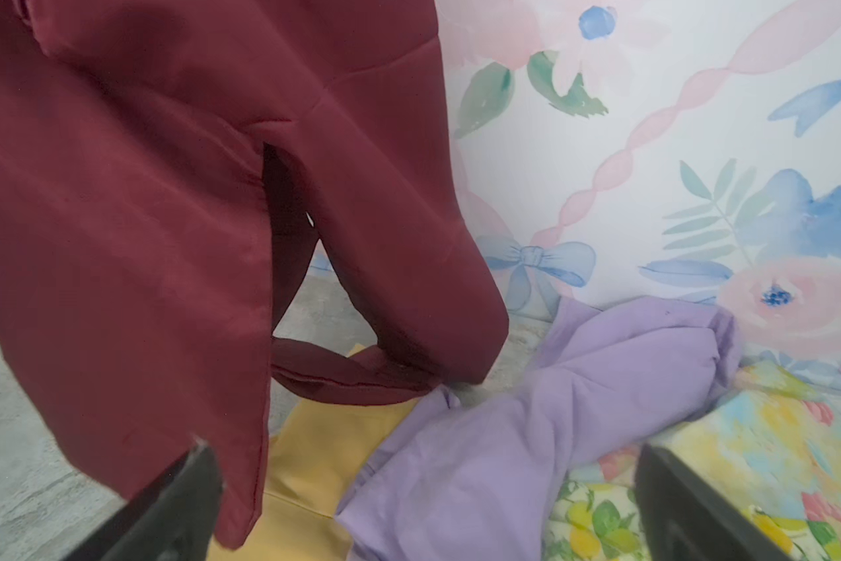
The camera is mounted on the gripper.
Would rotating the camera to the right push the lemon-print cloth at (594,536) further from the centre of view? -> no
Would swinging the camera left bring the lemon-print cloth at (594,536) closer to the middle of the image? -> no
